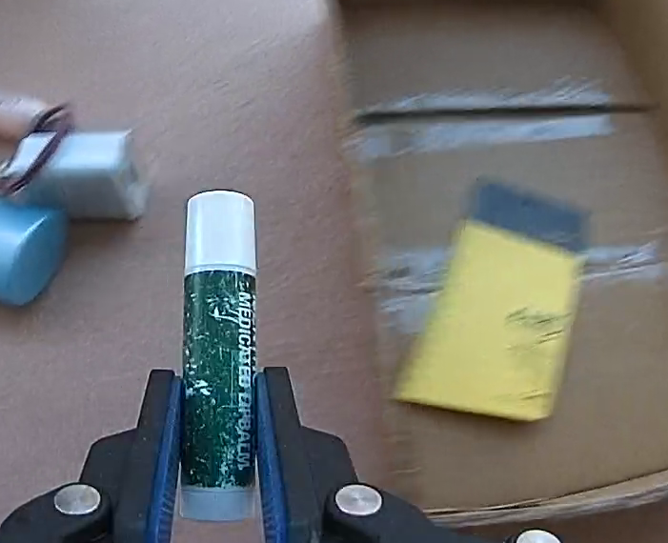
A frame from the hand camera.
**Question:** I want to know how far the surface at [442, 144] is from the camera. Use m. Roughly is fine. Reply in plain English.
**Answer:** The surface at [442, 144] lies at roughly 0.24 m from the camera.

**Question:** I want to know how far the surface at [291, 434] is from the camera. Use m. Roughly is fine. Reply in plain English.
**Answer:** The surface at [291, 434] lies at roughly 0.10 m from the camera.

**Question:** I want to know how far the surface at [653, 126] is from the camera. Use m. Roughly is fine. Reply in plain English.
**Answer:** The surface at [653, 126] lies at roughly 0.25 m from the camera.

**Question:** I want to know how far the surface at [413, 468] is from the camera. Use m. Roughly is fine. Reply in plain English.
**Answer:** The surface at [413, 468] lies at roughly 0.19 m from the camera.

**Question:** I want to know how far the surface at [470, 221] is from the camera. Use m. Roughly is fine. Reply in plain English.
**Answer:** The surface at [470, 221] lies at roughly 0.23 m from the camera.

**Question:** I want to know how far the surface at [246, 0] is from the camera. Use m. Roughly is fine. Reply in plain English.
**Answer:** The surface at [246, 0] lies at roughly 0.30 m from the camera.

